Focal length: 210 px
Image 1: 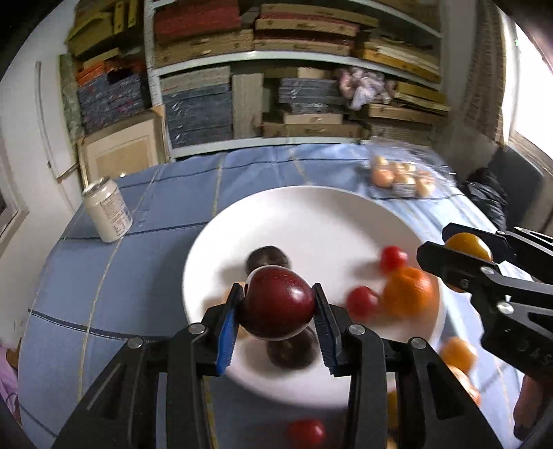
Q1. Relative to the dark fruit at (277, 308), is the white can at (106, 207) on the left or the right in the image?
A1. left

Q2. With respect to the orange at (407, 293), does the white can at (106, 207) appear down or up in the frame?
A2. up

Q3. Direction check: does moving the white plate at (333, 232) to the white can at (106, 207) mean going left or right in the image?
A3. left

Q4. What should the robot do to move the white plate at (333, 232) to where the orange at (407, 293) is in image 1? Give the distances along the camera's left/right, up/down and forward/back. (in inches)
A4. right by 1.5 inches; down by 2.0 inches; back by 4.4 inches

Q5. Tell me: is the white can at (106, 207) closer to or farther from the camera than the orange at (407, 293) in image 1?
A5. farther

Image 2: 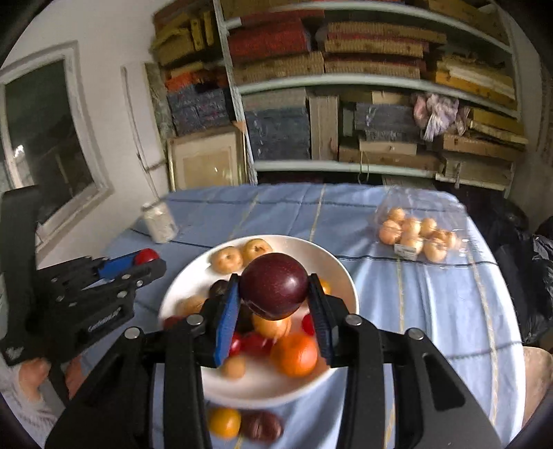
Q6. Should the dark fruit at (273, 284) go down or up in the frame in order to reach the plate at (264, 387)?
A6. down

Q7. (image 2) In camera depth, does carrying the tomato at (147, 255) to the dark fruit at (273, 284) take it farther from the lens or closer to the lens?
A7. closer

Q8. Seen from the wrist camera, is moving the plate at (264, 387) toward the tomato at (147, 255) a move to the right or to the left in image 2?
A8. left

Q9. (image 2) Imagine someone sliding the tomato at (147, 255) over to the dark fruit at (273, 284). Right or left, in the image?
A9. right

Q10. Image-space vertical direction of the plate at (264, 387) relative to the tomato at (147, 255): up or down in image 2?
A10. down

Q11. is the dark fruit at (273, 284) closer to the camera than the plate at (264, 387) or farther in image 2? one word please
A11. closer

